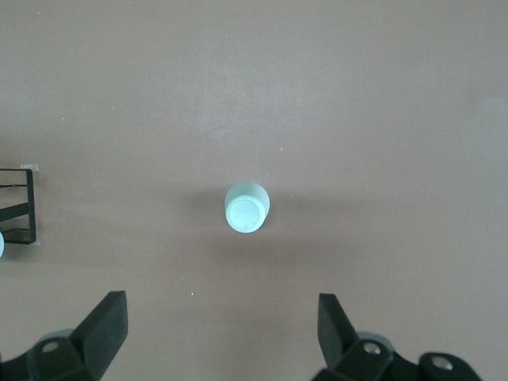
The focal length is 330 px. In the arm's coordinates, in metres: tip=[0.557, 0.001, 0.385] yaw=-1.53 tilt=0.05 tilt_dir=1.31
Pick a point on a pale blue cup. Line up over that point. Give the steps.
Pale blue cup: pixel (246, 198)
Going straight down, the gripper lands at: (247, 202)
Offset right in the picture: about -0.001 m
Offset up in the picture: about 0.006 m
Picture right, in the arm's axes = (cos(yaw), sin(yaw)) = (cos(-1.53), sin(-1.53)) = (0.041, -0.999)
Picture up, in the arm's axes = (-sin(yaw), cos(yaw)) = (0.999, 0.041)
Move = offset right * picture right + offset up * picture up = -0.001 * (0.041, -0.999) + 0.006 * (0.999, 0.041) = (0.006, 0.001) m
Goal = tip + move = (0.557, 0.001) + (0.006, 0.001) = (0.563, 0.002) m
Distance to move = sqrt(0.006^2 + 0.001^2) = 0.006 m
Lined up already (within 0.02 m)? 0.006 < 0.02, so yes
